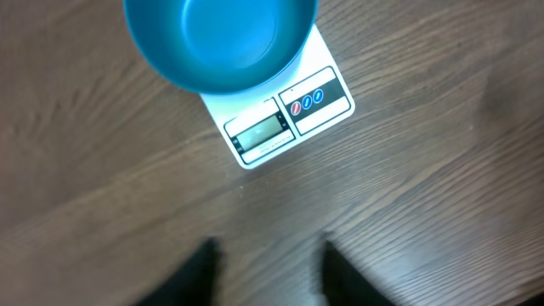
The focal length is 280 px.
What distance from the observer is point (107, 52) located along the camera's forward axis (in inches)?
13.59

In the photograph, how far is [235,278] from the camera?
359mm

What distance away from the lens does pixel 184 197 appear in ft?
1.16

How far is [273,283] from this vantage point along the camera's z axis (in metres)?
0.36

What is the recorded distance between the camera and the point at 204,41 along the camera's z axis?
0.30 m

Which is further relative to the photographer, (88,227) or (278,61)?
(88,227)

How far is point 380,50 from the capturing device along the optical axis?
1.076ft

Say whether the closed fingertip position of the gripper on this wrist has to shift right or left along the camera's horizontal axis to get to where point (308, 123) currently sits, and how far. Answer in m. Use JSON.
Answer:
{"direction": "right", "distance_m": 0.043}

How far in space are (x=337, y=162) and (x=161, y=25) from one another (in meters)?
0.25

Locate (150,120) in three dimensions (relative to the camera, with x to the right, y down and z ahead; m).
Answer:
(-0.156, -0.042, 0.348)

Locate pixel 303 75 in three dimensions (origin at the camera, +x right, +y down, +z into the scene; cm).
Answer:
(3.4, -8.9, 31.3)

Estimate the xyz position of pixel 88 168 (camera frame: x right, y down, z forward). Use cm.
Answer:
(-24.0, 2.0, 35.7)

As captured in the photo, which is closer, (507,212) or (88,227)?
(507,212)

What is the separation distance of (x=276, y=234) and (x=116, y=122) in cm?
24.9

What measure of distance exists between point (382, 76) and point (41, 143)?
1.452ft

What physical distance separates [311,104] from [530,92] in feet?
0.85

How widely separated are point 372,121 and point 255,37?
169mm

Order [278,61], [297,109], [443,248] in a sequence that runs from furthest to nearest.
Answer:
[443,248] > [297,109] > [278,61]

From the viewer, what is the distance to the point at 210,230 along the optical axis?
0.35 meters

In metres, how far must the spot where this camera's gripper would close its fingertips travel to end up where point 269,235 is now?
0.27

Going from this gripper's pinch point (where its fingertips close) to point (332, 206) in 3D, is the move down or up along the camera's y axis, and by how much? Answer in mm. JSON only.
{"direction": "down", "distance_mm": 32}

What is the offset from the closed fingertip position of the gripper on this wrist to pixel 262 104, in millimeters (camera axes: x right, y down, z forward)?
(-11, -89, 223)

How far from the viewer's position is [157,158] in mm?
352

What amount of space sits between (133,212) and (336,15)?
35.5 centimetres

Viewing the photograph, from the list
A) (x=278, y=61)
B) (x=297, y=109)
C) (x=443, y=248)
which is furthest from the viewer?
(x=443, y=248)

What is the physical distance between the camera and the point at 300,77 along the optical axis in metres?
0.31

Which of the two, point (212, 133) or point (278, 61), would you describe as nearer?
point (278, 61)
